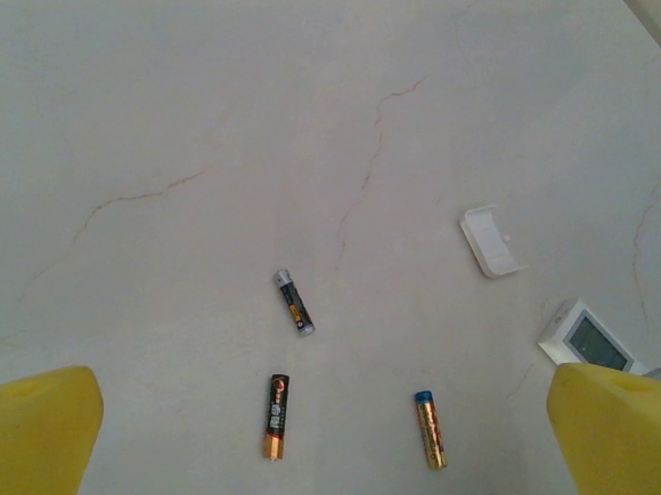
Which horizontal direction does the black-and-orange battery at pixel (277, 415) take toward the white cover plate at pixel (490, 240) in this image, right or left? Return JSON.
Answer:
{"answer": "right"}
Taking the gold battery at pixel (431, 429) as reference, does the black-and-orange battery at pixel (277, 415) lie to the right or left of it in the picture? Return JSON.
Answer:
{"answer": "left"}
which direction in depth does the white cover plate at pixel (490, 240) travel to get to the black-and-orange battery at pixel (277, 415): farther from the camera or closer to it? Return JSON.
Answer:
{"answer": "closer"}
Would the fingertips overshoot the level of the gold battery at pixel (431, 429) were the gripper moved 70 millimeters forward along its axis? Return JSON.
Answer:
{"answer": false}
Down or up in the picture: which way must the gold battery at pixel (431, 429) go to end up at the white cover plate at pixel (490, 240)? Return JSON.
Answer:
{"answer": "up"}
